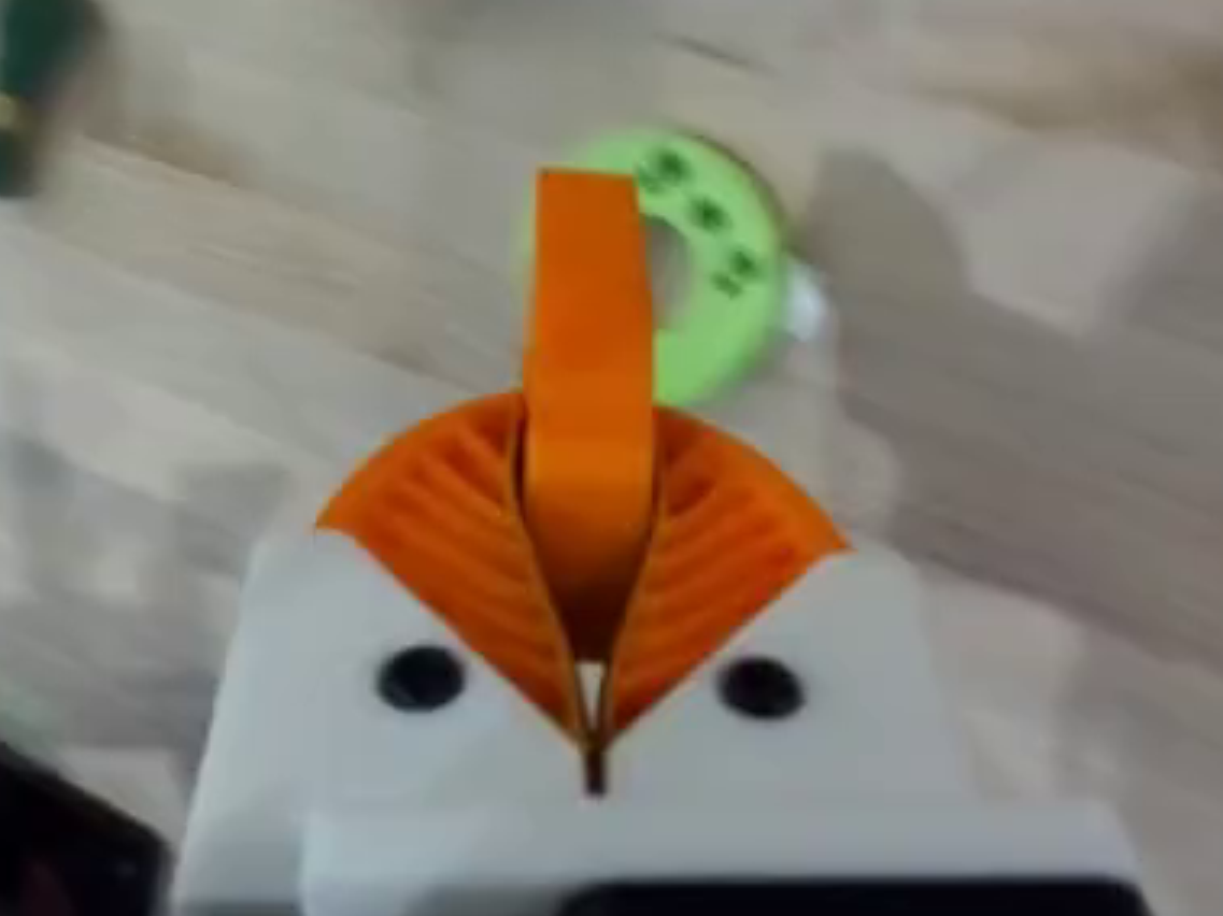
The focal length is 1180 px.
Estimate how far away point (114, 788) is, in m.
0.532
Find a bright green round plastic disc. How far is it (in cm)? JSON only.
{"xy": [701, 191], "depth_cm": 37.3}
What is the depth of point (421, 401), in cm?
44.5
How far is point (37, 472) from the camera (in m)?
0.523
